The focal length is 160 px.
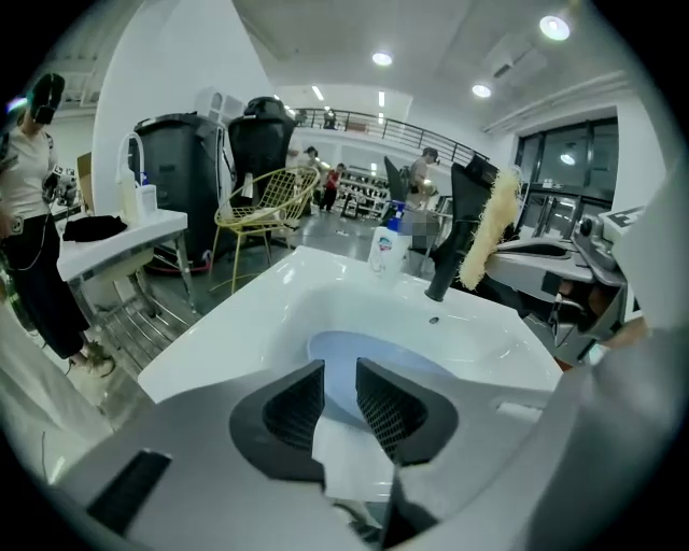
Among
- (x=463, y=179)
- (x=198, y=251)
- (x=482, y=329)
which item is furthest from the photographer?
(x=198, y=251)

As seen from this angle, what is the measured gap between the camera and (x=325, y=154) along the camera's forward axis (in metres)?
4.77

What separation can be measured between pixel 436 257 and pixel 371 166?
17.523 feet

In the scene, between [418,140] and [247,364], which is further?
[418,140]

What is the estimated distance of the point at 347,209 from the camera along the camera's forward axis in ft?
15.55

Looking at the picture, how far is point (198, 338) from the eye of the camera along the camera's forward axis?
14.0 centimetres

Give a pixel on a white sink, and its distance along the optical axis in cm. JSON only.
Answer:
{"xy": [269, 290], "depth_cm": 25.0}

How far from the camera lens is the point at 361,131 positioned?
4.32 meters

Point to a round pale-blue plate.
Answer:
(370, 345)

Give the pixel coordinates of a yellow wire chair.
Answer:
(265, 205)

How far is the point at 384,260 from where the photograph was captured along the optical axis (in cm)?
31.3

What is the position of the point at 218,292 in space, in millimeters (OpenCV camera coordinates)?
(-772, 89, 857)

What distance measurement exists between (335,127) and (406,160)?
2667 mm

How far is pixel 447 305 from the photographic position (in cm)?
33.8

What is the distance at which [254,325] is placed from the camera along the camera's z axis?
186 mm

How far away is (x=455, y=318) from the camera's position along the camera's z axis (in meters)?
0.31

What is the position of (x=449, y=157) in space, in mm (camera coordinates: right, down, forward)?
(3616, -4113, 4222)

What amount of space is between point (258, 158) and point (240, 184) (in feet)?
0.73

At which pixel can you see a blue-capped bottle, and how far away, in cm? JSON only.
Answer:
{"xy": [387, 249], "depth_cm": 30.3}

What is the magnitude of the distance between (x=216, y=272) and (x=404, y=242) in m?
1.24

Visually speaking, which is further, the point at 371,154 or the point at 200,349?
the point at 371,154

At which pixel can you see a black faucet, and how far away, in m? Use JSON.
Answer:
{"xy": [458, 232], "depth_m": 0.285}
